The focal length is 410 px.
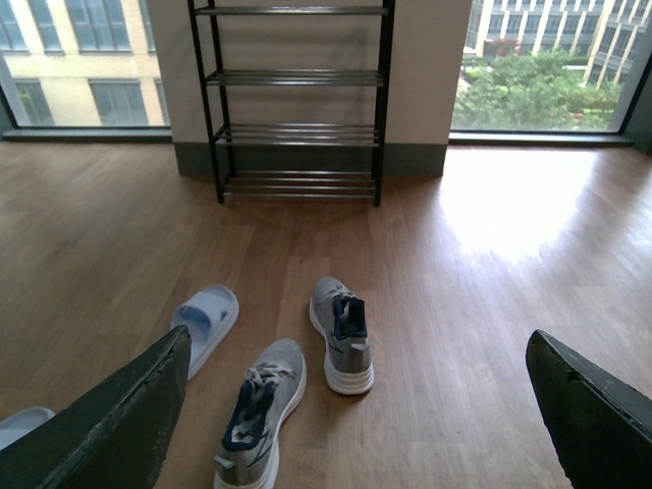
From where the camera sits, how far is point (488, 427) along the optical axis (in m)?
0.64

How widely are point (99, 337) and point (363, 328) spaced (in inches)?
20.41

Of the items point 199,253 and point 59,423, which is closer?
point 59,423

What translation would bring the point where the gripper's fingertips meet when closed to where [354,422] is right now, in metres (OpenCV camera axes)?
(0.036, 0.253, 0.544)

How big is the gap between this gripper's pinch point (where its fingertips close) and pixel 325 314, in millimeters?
666

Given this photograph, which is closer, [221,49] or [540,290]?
[540,290]

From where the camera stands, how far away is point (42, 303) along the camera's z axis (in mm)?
868

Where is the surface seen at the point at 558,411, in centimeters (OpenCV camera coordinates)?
(5.0, 3.5, 8.7)

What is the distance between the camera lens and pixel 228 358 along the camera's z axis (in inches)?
29.50

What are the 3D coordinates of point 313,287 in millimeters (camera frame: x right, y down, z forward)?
(-29, 87, 921)

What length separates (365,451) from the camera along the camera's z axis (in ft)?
1.98

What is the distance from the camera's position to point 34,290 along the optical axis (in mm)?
904

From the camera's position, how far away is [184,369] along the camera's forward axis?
0.317 feet

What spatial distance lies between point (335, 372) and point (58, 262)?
770 millimetres

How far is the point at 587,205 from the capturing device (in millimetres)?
1289

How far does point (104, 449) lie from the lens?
0.07 meters

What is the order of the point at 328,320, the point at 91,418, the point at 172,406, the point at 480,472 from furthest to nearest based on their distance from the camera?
the point at 328,320 > the point at 480,472 > the point at 172,406 > the point at 91,418

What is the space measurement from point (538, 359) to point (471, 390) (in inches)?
26.32

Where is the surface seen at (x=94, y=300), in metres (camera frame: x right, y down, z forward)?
(-0.506, 0.111, 0.878)

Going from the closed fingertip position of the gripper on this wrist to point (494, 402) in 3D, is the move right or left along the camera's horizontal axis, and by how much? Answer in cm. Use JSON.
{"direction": "right", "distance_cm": 27.3}

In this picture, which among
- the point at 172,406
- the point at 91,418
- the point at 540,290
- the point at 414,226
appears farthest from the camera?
the point at 414,226

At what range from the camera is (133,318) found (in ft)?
2.72

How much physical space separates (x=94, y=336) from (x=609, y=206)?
4.853 feet

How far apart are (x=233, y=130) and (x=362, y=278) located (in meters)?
0.77

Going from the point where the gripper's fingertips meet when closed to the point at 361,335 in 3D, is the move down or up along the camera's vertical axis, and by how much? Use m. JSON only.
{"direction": "down", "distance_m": 0.117}

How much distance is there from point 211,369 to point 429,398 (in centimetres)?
38.3

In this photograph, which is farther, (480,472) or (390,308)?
(390,308)
